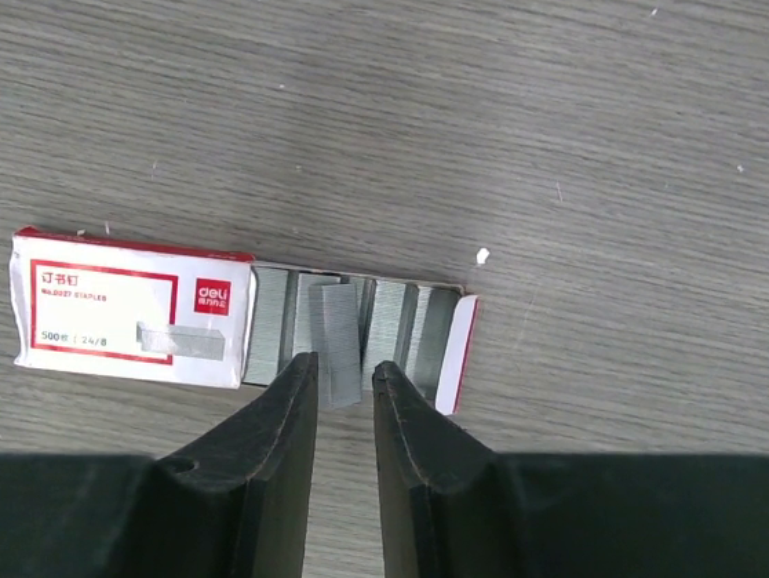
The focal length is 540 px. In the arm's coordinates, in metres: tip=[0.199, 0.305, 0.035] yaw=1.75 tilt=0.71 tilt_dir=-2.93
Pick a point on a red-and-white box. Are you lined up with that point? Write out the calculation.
Red-and-white box: pixel (105, 306)
Going straight down, the gripper lands at: (345, 359)
Gap right in the picture: about -0.069 m
Gap up in the picture: about 0.017 m
Picture right, in the arm's axes = (cos(yaw), sin(yaw)) = (cos(1.75), sin(1.75)) = (-0.178, 0.984)
Picture up, in the arm's axes = (-sin(yaw), cos(yaw)) = (-0.984, -0.178)
Move = gap right * picture right + gap up * picture up = -0.069 * (-0.178, 0.984) + 0.017 * (-0.984, -0.178) = (-0.004, -0.071) m
Target = tip + move = (0.199, 0.305) + (-0.004, -0.071) = (0.195, 0.234) m
Distance to move = sqrt((-0.004)^2 + (-0.071)^2) = 0.071 m
Lined up (within 0.02 m)? 0.071 >= 0.02, so no
